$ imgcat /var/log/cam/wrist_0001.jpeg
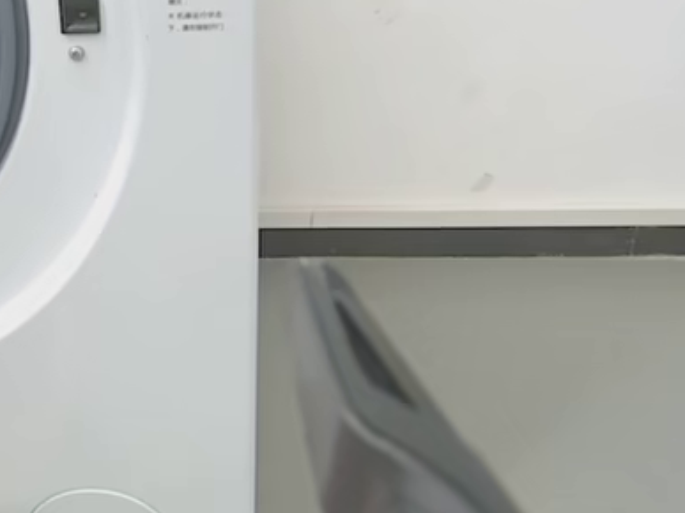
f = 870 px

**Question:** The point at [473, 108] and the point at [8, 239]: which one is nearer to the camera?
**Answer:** The point at [8, 239]

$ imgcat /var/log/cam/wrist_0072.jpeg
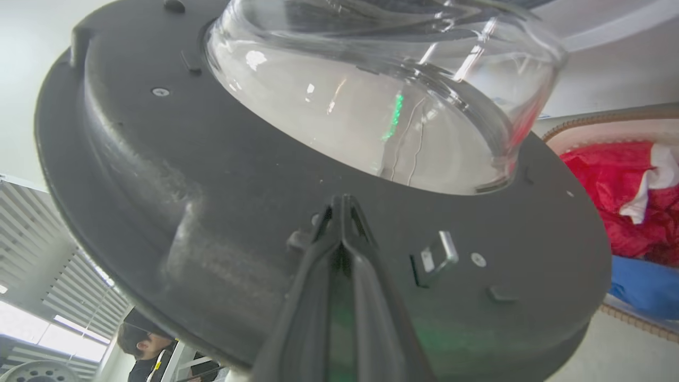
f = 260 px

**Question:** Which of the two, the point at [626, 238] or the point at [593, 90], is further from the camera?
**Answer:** The point at [593, 90]

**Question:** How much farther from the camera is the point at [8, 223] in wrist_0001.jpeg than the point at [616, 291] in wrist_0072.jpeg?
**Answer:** 23.0 cm

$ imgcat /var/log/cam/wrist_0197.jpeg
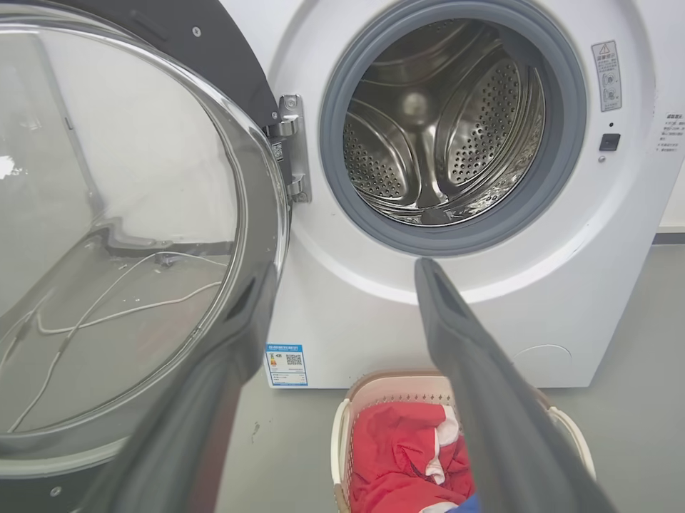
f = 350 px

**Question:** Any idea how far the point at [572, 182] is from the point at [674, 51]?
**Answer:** About 17.8 cm

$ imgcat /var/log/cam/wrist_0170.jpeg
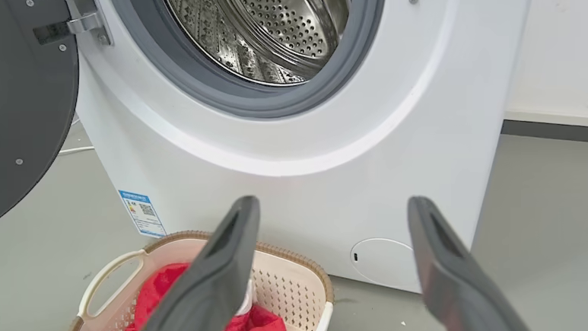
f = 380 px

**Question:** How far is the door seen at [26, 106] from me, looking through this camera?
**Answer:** About 48.3 cm

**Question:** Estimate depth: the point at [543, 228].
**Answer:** About 68.4 cm

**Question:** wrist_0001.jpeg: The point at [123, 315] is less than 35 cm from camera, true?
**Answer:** No

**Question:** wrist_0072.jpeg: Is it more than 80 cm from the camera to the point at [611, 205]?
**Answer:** No

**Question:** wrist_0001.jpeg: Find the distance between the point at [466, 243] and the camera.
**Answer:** About 121.6 cm

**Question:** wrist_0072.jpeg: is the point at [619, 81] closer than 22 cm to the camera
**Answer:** No

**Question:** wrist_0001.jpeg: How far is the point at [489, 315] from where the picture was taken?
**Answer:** About 110.8 cm

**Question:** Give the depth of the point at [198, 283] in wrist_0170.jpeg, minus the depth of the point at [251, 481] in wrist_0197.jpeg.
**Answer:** -48.6 cm

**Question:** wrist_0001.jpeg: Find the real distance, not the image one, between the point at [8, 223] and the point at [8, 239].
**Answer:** About 1.1 cm

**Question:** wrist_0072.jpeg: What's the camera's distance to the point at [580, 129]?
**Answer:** About 37.9 cm

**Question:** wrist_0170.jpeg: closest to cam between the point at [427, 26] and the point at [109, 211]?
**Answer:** The point at [427, 26]

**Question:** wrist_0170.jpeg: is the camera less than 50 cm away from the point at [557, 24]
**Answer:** No

